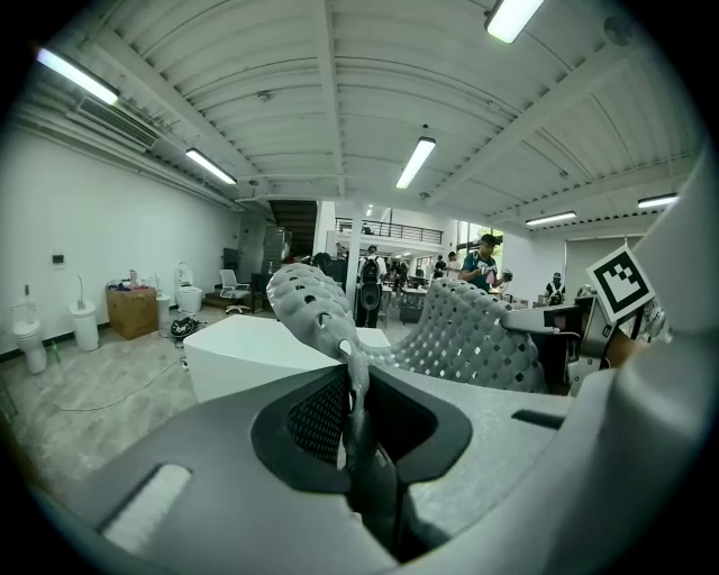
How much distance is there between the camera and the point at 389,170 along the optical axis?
2.542 metres

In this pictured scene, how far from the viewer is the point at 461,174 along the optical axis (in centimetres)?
206.1

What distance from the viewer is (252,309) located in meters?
3.181

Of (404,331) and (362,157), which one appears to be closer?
(362,157)

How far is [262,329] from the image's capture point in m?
1.288

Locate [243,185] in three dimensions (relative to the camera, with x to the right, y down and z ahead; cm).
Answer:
(-241.1, -210.0, 290.8)

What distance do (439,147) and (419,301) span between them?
9.891ft

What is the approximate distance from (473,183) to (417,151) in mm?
1660

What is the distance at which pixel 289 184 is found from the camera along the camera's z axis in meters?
3.276

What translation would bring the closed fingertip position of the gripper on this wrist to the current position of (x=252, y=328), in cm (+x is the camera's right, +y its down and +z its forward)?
(-88.1, 31.9, 115.4)

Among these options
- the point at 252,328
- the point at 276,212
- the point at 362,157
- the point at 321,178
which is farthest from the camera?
the point at 276,212

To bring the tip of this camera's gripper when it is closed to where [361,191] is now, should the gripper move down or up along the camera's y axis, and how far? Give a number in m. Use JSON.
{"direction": "up", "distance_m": 2.088}

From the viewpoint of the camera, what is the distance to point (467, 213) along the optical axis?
3.585m

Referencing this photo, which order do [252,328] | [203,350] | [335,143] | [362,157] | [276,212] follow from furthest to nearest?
[276,212], [362,157], [335,143], [252,328], [203,350]

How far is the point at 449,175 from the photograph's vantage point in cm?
235.2

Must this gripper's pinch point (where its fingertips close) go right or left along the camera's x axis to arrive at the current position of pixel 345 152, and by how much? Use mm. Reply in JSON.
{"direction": "left", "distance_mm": 173}

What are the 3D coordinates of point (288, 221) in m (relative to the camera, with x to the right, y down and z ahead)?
(-1.912, -1.752, 4.394)

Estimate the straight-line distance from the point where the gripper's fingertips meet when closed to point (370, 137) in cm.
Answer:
260.6

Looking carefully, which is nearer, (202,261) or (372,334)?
(372,334)

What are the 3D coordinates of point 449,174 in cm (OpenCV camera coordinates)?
(156.0, -183.7, 232.8)

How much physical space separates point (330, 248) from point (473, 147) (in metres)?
4.131

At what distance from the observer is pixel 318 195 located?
3361mm

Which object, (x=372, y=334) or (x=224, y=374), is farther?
(x=372, y=334)

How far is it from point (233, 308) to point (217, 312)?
342mm

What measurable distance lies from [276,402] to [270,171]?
12.331 ft

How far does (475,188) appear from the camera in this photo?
2.523m

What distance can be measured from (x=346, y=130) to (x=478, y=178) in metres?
2.232
